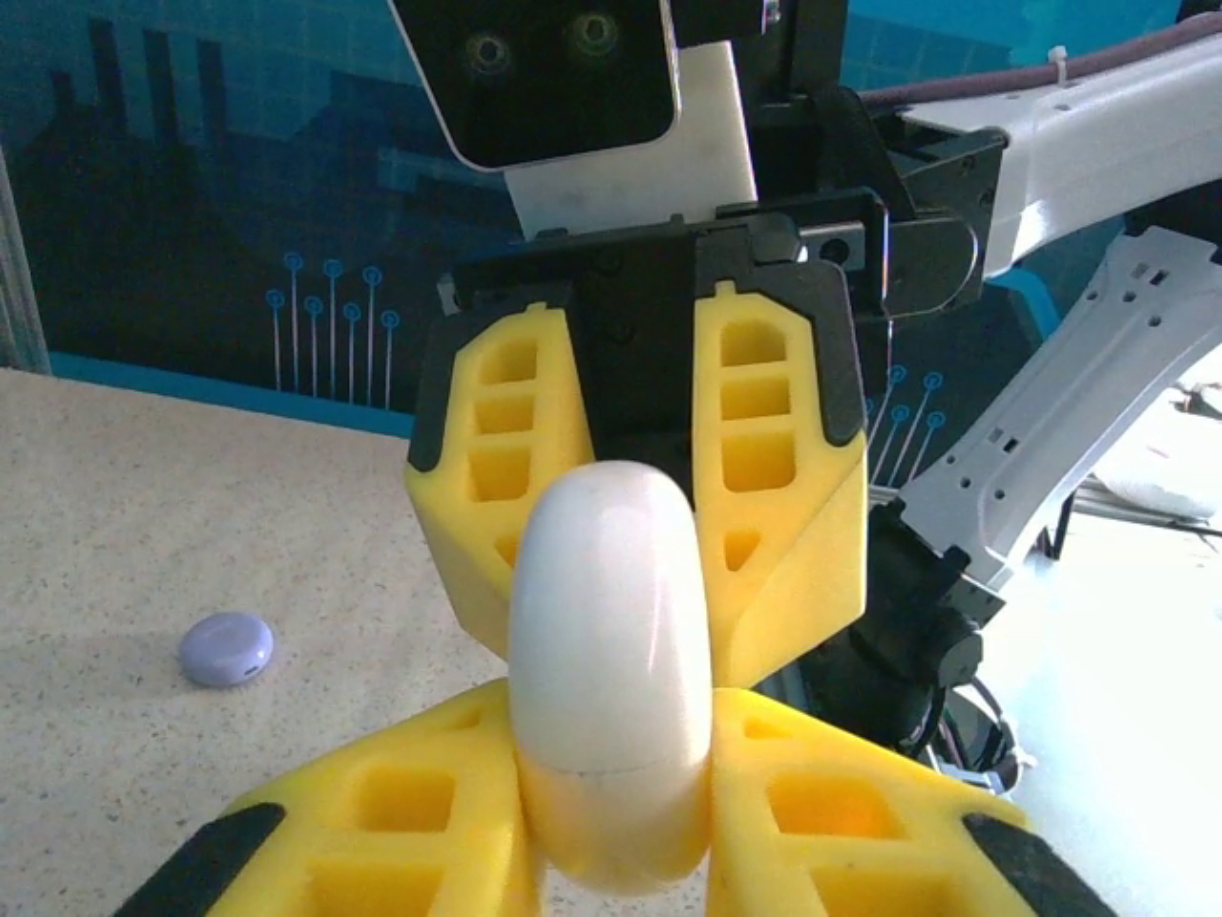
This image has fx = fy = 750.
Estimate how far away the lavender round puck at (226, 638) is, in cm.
45.4
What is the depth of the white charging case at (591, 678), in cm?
7.1
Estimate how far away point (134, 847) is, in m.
0.34
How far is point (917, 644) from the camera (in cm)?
39.6
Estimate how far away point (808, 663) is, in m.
0.46
